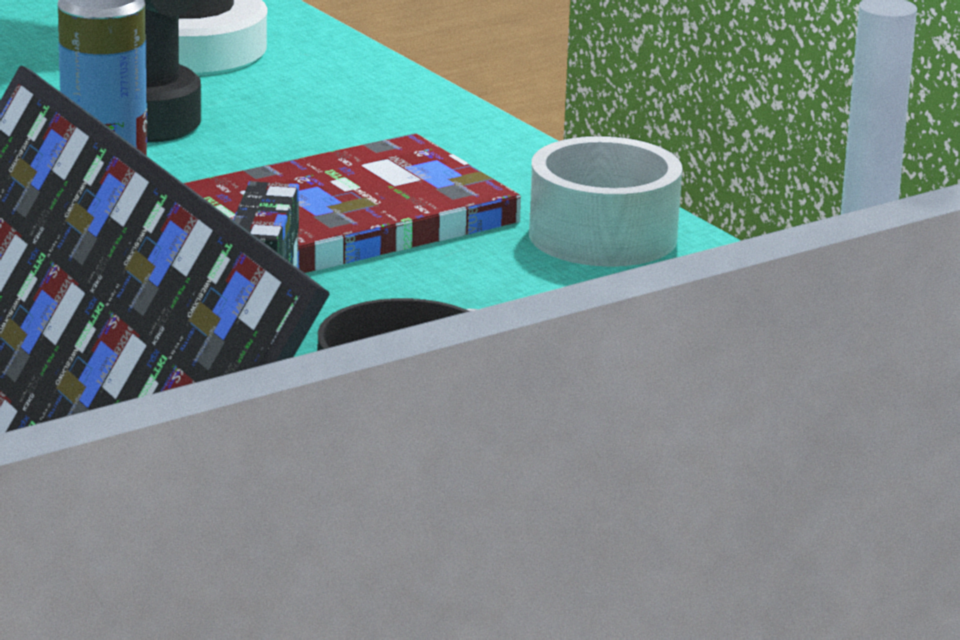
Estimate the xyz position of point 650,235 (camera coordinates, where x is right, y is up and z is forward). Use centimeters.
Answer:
(10.4, 5.1, 189.3)

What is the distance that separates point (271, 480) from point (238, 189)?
0.884 meters

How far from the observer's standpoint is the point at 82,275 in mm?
1558

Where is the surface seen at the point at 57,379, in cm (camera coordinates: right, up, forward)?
(-20.9, -2.9, 154.1)

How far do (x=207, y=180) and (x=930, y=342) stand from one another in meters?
0.799

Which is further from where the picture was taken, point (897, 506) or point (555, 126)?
point (555, 126)

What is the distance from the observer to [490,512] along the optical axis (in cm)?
113.1

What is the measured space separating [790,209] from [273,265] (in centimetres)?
106.8

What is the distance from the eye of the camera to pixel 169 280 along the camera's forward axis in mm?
1505

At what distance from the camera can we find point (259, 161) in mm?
2028

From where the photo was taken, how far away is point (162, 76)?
80.57 inches

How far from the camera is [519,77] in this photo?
4459mm

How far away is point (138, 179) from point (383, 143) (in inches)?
18.69

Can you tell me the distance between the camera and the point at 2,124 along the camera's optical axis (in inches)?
65.42

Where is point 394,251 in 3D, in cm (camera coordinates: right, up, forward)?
(-5.2, 4.2, 190.2)

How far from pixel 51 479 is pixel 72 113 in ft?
2.070

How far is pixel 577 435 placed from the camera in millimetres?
1142

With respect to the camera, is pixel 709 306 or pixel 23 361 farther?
pixel 23 361

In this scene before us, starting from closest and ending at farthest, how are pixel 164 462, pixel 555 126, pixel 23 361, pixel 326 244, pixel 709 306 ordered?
pixel 164 462 → pixel 709 306 → pixel 23 361 → pixel 326 244 → pixel 555 126

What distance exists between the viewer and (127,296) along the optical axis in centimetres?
152.5

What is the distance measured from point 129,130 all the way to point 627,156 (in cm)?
31.0

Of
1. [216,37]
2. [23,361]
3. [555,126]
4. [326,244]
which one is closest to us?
[23,361]

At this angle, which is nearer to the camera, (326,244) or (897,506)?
(897,506)
